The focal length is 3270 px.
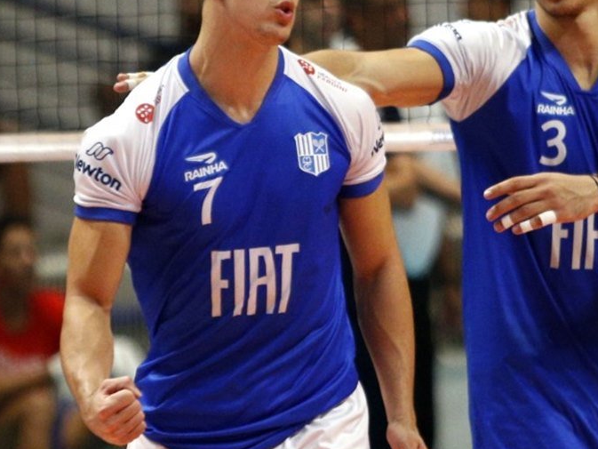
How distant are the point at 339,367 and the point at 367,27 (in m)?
5.67

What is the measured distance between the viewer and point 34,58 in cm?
2324

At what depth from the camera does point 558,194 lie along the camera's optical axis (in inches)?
337

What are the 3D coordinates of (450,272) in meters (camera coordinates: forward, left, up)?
(17.38, -0.80, -0.26)

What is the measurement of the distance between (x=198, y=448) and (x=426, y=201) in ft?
22.6

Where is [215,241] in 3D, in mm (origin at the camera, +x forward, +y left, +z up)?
(8500, 217, -44)

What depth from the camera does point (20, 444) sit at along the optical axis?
16045mm

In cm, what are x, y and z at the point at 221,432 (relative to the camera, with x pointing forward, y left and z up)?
(858, 20, -54)

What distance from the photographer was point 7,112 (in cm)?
2097

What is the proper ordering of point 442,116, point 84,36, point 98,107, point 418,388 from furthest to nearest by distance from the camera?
point 84,36, point 98,107, point 442,116, point 418,388

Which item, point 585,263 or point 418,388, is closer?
point 585,263

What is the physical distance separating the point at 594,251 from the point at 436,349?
7.75 meters

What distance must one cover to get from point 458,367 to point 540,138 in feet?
25.5

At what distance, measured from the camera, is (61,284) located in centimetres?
1811

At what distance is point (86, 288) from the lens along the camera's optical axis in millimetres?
8414

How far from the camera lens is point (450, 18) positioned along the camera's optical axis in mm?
19754

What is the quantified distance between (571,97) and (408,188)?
5033 mm

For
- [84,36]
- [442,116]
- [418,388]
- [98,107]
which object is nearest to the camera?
[418,388]

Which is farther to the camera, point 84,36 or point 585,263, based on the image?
point 84,36

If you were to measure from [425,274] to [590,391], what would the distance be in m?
4.48

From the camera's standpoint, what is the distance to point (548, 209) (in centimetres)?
854

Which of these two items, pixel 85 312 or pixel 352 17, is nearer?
pixel 85 312

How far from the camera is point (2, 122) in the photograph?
2060 centimetres
